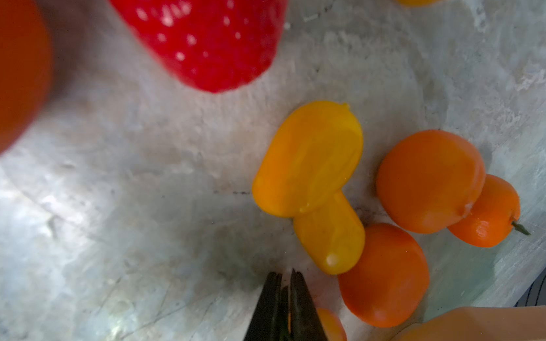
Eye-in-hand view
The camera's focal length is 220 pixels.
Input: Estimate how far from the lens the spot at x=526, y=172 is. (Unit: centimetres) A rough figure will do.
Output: 19
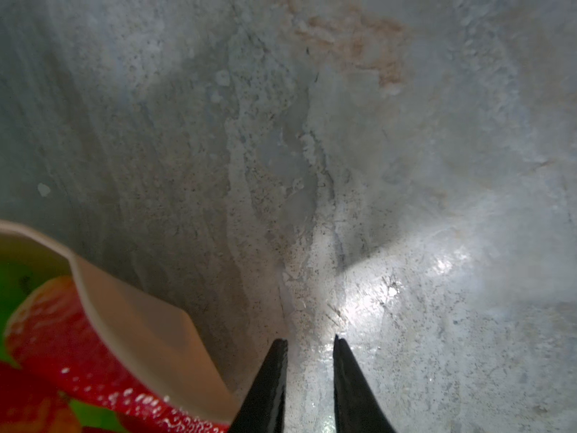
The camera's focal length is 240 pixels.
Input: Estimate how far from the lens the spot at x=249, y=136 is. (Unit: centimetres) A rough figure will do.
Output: 10
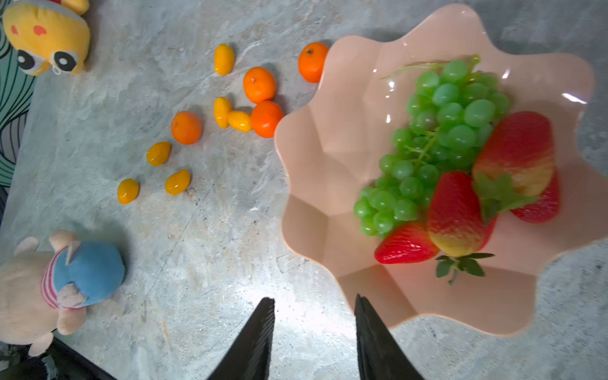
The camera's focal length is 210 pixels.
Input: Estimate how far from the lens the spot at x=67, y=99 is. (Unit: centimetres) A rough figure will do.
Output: 42
